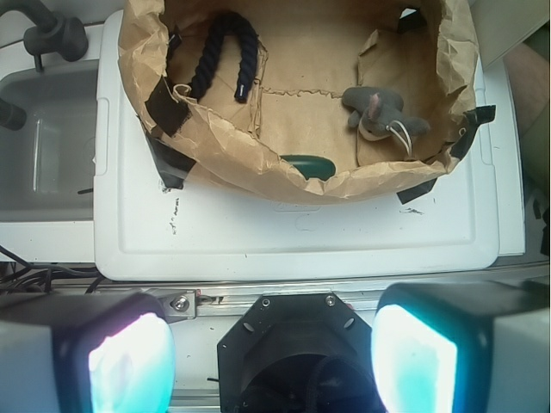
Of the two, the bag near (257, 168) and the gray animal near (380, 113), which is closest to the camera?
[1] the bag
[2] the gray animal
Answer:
[1] the bag
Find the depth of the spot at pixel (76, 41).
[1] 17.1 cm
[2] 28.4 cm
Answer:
[2] 28.4 cm
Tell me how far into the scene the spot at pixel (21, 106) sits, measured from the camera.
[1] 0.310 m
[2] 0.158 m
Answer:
[1] 0.310 m
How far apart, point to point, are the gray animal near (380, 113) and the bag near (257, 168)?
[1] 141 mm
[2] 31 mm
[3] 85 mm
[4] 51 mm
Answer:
[1] 141 mm
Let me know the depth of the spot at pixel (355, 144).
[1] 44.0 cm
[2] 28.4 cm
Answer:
[2] 28.4 cm
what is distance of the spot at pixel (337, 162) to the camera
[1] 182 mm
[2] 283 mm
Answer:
[2] 283 mm
